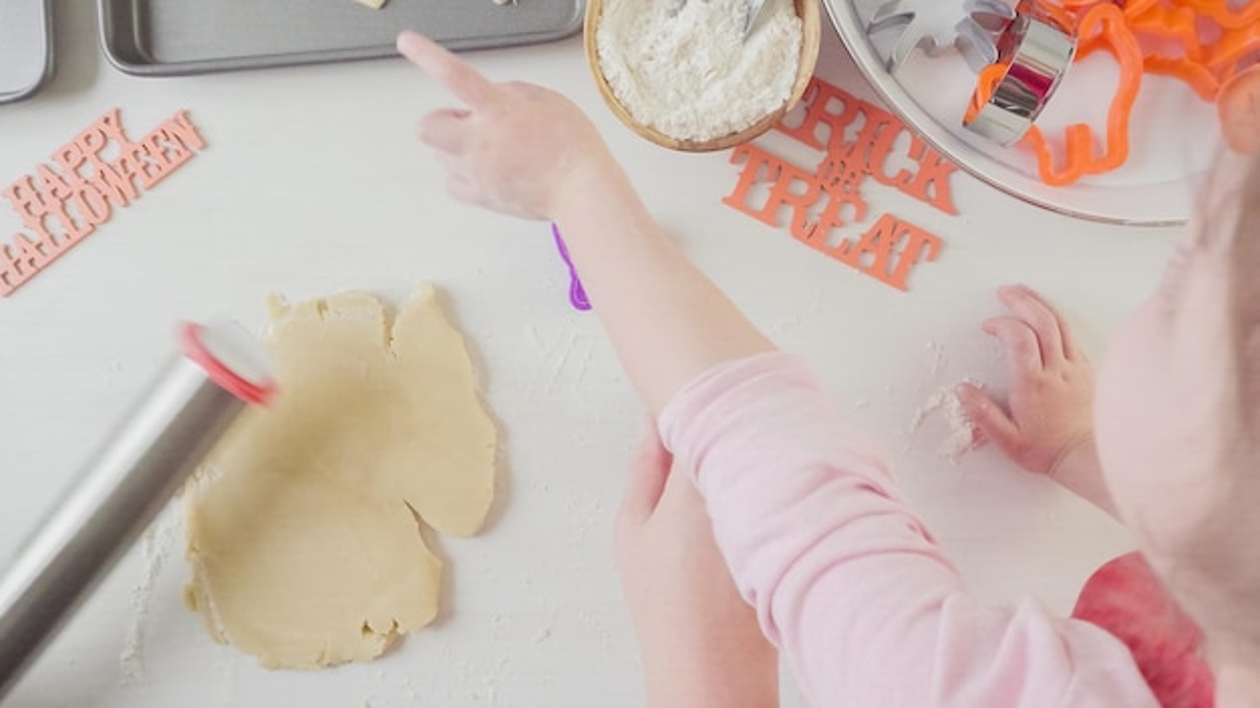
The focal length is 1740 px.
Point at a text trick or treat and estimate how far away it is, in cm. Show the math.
Location: (844, 186)
Opposite edges: (741, 145), (942, 242)
Size in pixels = √((942 − 741)² + (242 − 145)²) = 223 px
Physical size ≈ 12.8 cm
Distance from the camera = focal length × physical size / size in pixels = 1740 × 12.8 / 223 = 99.9 cm
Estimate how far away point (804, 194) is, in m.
0.995
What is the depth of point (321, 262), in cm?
99.9
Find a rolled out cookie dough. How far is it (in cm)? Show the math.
Location: (339, 483)
Opposite edges: (262, 664), (427, 286)
Size in pixels = √((427 − 262)² + (664 − 286)²) = 412 px
Physical size ≈ 23.4 cm
Distance from the camera = focal length × physical size / size in pixels = 1740 × 23.4 / 412 = 98.8 cm
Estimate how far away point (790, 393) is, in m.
0.892
